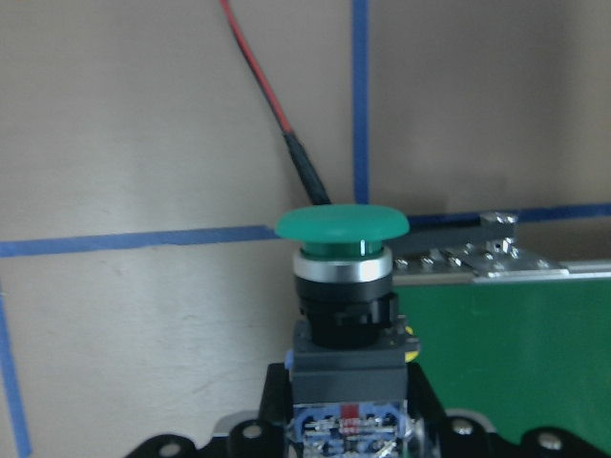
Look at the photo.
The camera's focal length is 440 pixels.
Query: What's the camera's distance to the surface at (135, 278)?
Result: The camera sees the surface at (135, 278) at a depth of 28.9 centimeters.
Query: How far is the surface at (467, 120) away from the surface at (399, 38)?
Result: The straight-line distance between the surface at (467, 120) and the surface at (399, 38) is 6.7 centimeters.
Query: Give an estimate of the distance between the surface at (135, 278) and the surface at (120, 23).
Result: Straight-line distance, the surface at (135, 278) to the surface at (120, 23): 15.5 centimeters.
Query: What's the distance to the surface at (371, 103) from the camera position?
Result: From where the picture was taken, the surface at (371, 103) is about 27.7 centimeters away.
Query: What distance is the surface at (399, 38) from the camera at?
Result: Judging by eye, the surface at (399, 38) is 27.1 centimeters from the camera.
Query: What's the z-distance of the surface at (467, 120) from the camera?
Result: The image puts the surface at (467, 120) at a depth of 28.5 centimeters.
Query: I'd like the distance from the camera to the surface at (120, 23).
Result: The distance from the camera to the surface at (120, 23) is 25.6 centimeters.
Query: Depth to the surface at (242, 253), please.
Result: Measured from the camera, the surface at (242, 253) is 29.1 centimeters away.
